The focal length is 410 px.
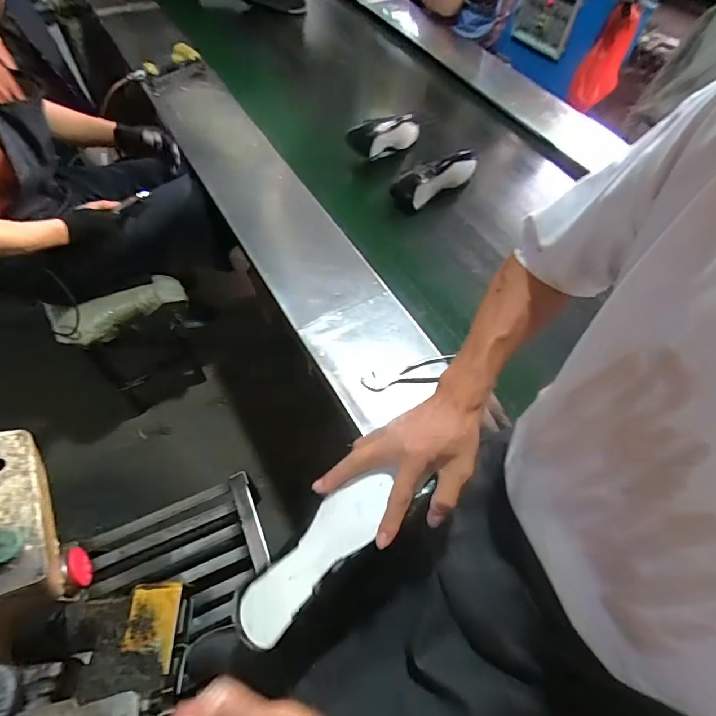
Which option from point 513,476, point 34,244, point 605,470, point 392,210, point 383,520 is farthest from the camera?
point 392,210

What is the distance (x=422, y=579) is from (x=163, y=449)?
1.175 m

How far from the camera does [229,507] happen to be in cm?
106.5

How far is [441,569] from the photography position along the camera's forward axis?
490mm

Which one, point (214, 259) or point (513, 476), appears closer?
point (513, 476)

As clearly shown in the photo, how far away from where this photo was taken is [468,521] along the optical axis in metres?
0.499

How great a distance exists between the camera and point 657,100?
142.4 cm

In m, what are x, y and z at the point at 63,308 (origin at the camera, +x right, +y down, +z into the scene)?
(-0.753, -0.128, 1.050)

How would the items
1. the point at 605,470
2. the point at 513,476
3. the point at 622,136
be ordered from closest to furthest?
the point at 605,470, the point at 513,476, the point at 622,136

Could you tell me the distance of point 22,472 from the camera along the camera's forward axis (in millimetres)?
585

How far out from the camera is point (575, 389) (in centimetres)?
35.1

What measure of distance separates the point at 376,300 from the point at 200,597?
0.797 meters

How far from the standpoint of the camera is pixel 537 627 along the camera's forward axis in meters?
0.439

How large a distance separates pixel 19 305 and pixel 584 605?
2007 mm

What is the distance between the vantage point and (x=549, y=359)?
81.3 cm

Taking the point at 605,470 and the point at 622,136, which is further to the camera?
the point at 622,136

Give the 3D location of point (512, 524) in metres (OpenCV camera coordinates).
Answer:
(0.183, 0.198, 0.486)

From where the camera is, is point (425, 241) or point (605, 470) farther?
point (425, 241)

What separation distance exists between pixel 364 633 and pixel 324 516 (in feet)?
0.522

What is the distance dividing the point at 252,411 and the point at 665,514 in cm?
134.0

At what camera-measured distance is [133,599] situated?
829 millimetres

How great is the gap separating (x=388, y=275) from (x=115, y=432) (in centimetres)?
108.1

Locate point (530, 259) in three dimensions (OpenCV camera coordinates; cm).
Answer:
(18.8, -10.7, 44.7)
